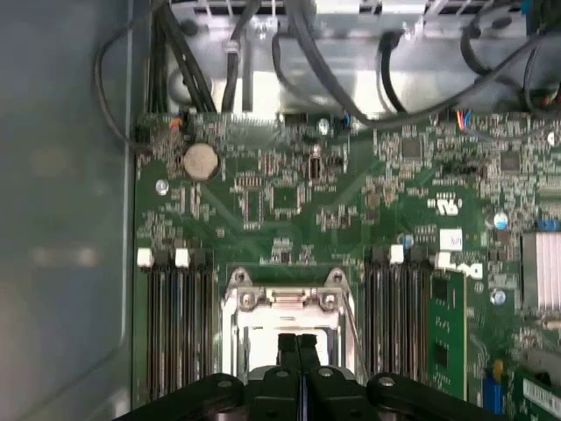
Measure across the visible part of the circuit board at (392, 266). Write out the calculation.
Real span ~ 21.9 cm
Edge pixels: (138, 266), (539, 266)
Span in pixels = 539 - 138 = 401 px
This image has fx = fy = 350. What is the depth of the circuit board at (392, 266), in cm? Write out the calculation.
Depth = focal length * real span / span in pixels = 350 * 21.9 / 401 = 19.1 cm
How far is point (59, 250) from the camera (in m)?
0.14
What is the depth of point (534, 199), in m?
0.20
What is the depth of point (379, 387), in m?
0.10
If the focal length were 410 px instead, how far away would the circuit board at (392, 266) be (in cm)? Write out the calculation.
Depth = focal length * real span / span in pixels = 410 * 21.9 / 401 = 22.4 cm
